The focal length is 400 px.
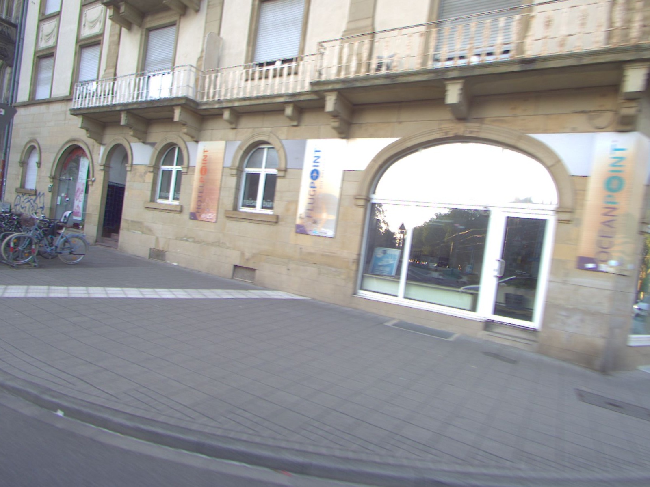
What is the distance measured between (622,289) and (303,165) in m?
6.69

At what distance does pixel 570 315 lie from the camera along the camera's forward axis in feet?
22.4

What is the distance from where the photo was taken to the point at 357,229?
897cm

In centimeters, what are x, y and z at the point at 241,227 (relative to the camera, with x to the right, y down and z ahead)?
(-224, -40, 1069)

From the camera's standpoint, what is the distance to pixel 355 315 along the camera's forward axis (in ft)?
27.1

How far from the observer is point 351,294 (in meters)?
8.92

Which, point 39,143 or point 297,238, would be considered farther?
point 39,143

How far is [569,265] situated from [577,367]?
162cm

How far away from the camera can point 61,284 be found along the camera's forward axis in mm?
7507

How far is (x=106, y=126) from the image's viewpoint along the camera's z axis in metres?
14.3

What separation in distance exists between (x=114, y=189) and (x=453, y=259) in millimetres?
12245

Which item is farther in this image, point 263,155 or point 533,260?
point 263,155

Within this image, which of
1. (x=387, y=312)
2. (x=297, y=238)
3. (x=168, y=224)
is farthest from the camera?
(x=168, y=224)

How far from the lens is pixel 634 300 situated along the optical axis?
278 inches

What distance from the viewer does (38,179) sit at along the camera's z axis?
16603 mm

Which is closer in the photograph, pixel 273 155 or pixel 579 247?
pixel 579 247

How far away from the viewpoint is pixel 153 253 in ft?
41.2

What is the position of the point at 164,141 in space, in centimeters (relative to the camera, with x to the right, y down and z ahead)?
(-505, -310, 1255)

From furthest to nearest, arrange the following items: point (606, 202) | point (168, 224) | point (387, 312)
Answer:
point (168, 224), point (387, 312), point (606, 202)

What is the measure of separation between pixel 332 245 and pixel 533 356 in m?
4.50

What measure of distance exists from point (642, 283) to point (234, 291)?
26.9 feet

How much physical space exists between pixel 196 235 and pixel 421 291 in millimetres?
6651

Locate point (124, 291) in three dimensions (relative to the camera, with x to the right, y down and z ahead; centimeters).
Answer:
(-384, 90, 754)
